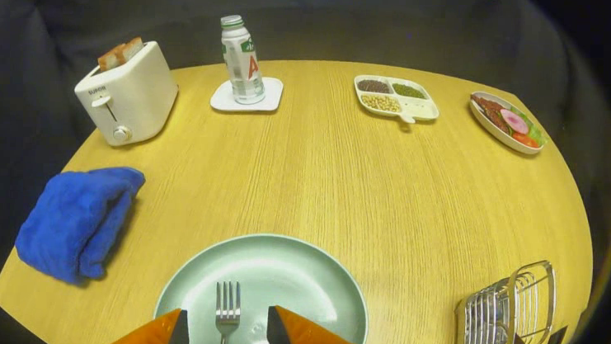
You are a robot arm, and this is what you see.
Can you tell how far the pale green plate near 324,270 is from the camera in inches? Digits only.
10.0
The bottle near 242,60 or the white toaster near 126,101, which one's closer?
white toaster
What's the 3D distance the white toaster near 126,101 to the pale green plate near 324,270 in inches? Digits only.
16.7
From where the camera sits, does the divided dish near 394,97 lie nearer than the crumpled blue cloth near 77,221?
No
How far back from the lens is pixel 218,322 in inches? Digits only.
8.4
